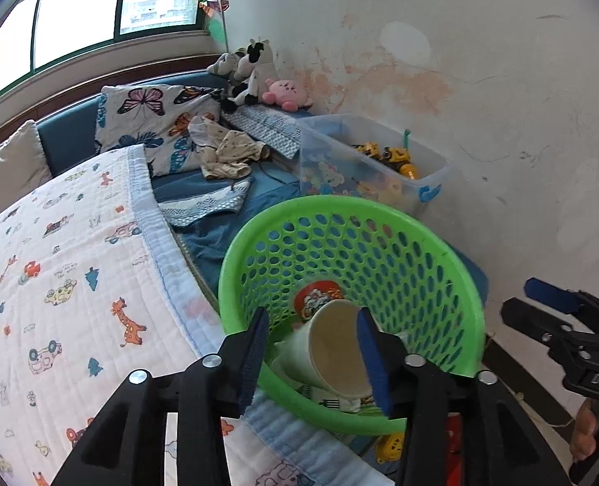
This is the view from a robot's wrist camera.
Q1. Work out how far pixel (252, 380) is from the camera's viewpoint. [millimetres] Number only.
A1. 78

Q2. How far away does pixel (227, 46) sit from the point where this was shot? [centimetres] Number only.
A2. 117

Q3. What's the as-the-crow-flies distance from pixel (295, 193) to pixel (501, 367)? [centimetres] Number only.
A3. 111

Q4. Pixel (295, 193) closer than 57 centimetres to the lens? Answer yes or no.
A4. no

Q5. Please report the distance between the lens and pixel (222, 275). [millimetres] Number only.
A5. 205

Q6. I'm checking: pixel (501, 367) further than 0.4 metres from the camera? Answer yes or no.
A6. yes

